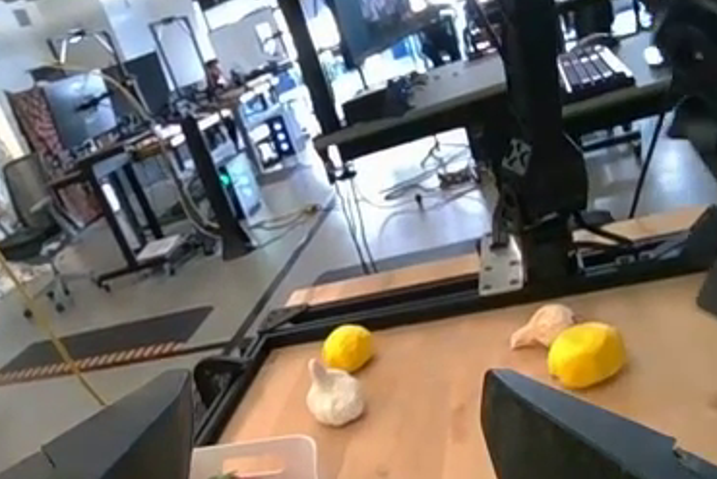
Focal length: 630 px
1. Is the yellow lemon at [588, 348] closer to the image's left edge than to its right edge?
No.
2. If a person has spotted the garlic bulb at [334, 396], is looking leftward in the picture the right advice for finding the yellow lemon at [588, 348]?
No.
